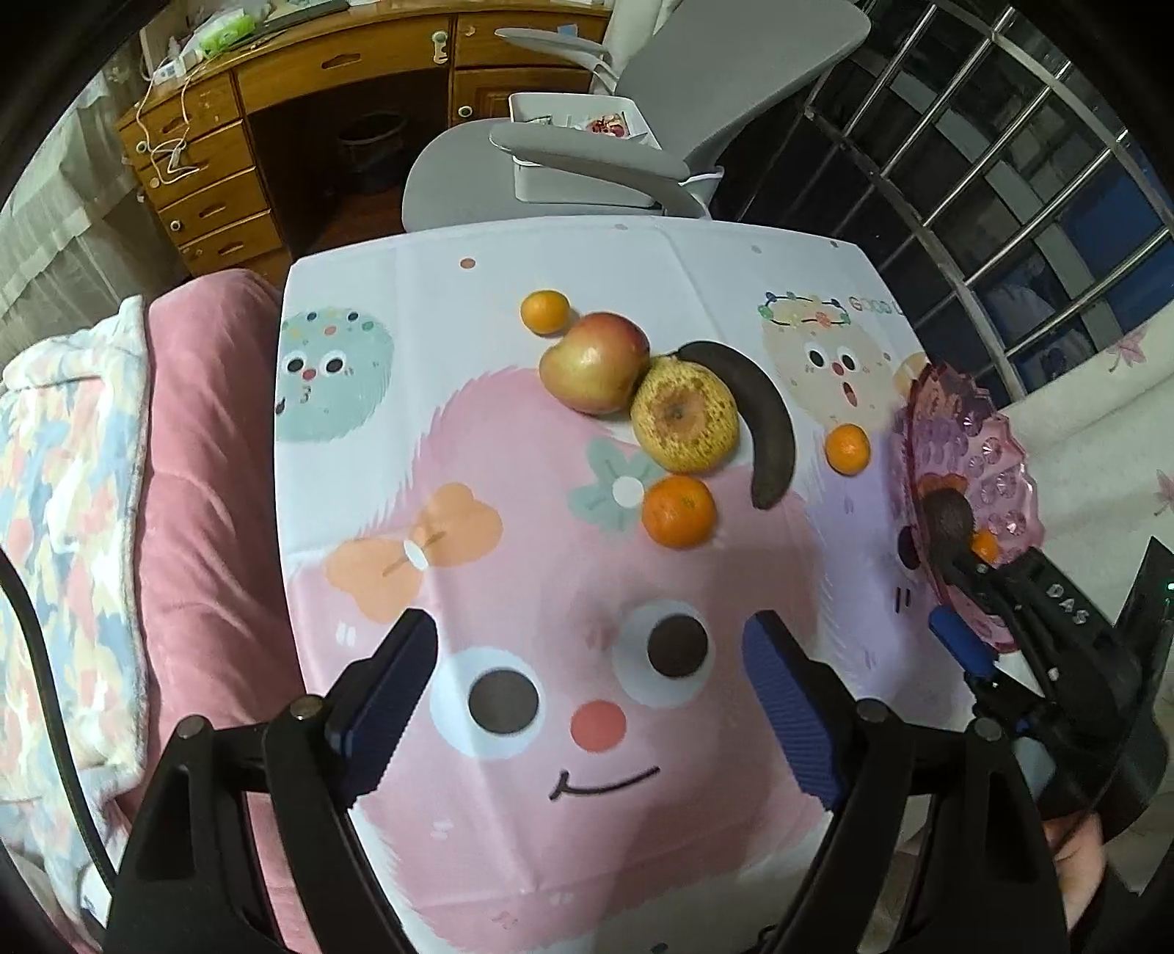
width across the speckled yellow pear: 0.070 metres
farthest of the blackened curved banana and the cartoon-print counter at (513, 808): the blackened curved banana
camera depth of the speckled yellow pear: 0.260 metres
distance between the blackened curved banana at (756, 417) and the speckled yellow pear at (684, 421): 0.081 metres
